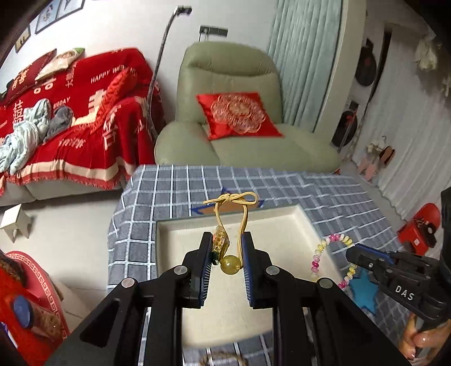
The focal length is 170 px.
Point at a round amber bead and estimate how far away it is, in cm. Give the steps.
Pixel: (231, 265)
Edges: (223, 257), (238, 272)
Size in pixels = sqrt((238 - 223)^2 + (272 - 257)^2) = 21 px
True size ≈ 1.5 cm
Depth = focal length * true size / size in pixels = 170 * 1.5 / 21 = 12.1 cm
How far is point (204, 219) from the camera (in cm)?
30.3
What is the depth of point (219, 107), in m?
0.877
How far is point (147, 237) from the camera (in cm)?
28.2
